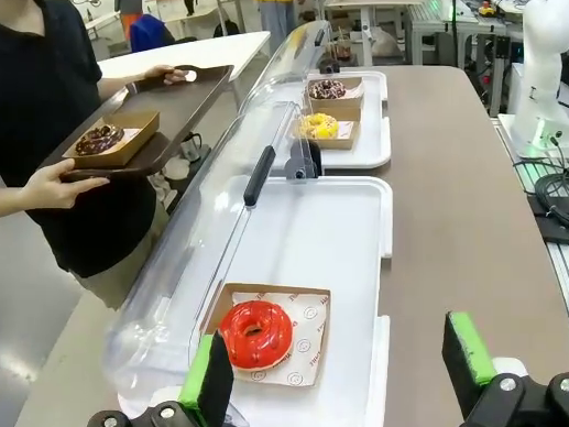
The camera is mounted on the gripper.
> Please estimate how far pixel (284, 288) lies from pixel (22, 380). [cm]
My estimate is 164.0 cm.
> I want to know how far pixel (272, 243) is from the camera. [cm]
59.6 cm or so.
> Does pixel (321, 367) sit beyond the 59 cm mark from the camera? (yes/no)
No.
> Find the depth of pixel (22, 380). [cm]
Around 141.9 cm.
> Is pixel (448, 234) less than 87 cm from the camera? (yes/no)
Yes.
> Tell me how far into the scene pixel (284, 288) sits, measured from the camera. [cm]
It's 49.6 cm away.
